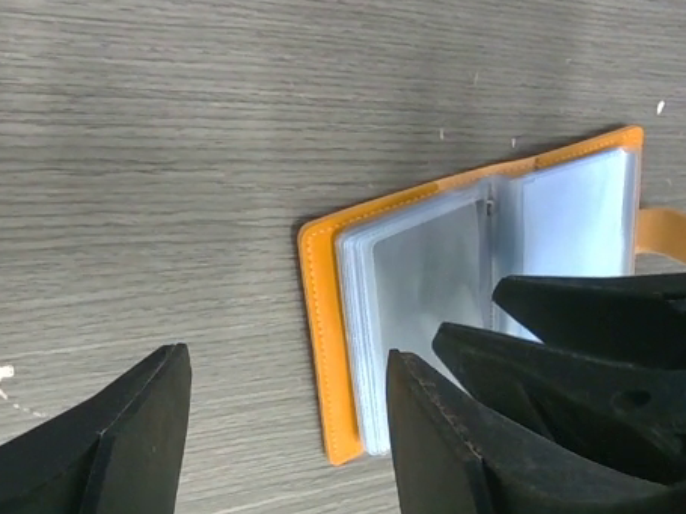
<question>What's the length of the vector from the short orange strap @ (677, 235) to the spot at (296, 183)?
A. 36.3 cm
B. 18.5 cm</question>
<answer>B. 18.5 cm</answer>
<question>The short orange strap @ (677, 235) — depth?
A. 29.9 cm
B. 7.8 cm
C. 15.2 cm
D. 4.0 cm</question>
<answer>A. 29.9 cm</answer>
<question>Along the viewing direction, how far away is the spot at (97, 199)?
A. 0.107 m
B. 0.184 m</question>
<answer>B. 0.184 m</answer>
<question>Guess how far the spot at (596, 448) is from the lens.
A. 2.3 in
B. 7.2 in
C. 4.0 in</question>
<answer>B. 7.2 in</answer>
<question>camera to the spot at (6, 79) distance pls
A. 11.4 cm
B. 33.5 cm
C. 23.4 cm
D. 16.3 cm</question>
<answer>D. 16.3 cm</answer>
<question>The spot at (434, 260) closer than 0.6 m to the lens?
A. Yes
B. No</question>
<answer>A. Yes</answer>
